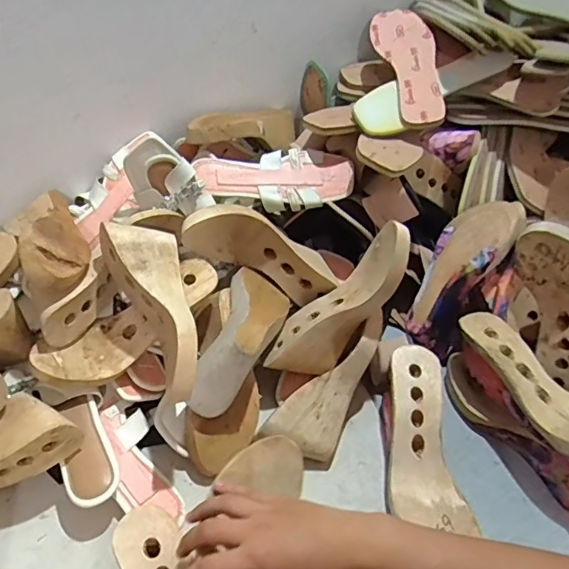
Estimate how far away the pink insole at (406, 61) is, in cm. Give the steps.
Edges: (390, 10), (436, 124)
True size ~ 18.0 cm
Apparent size = sqrt((436 - 390)**2 + (124 - 10)**2) = 123 px
Focal length ~ 510 px
Depth = focal length * true size / apparent size = 510 * 18.0 / 123 = 74.6 cm
